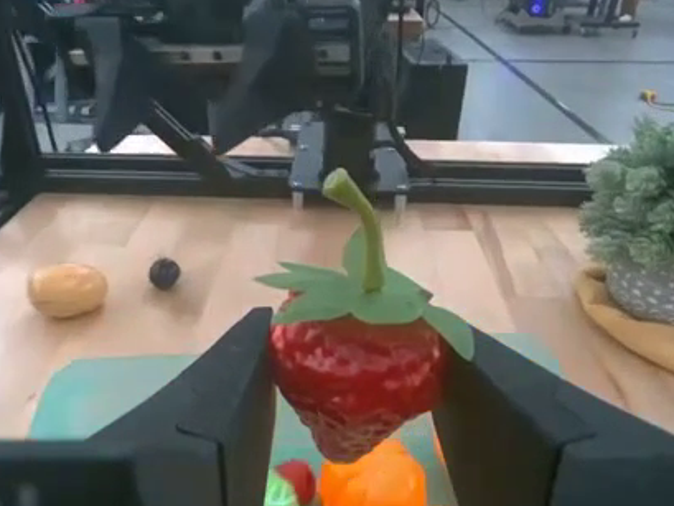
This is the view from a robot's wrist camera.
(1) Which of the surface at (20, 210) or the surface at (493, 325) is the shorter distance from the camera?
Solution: surface at (493, 325)
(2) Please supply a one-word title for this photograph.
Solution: Grasp
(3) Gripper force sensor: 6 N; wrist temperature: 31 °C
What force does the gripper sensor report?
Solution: 6 N
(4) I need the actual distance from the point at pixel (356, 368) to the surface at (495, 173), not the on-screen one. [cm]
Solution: 55.4
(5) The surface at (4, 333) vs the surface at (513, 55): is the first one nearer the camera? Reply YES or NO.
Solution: YES.
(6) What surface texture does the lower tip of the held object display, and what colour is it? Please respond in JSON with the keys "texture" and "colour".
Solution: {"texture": "dimpled", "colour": "red"}
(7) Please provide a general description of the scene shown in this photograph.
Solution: A dark two-jawed gripper holds a red artificial strawberry with green leaves and a stem above a wooden tabletop. Beneath it are a pale green mat and some brightly coloured items, while a brown oval object, a small dark round object and a potted plant also rest on the table. Dark robotic equipment and a grey floor are visible in the background.
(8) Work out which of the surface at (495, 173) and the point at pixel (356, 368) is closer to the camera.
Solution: point at pixel (356, 368)
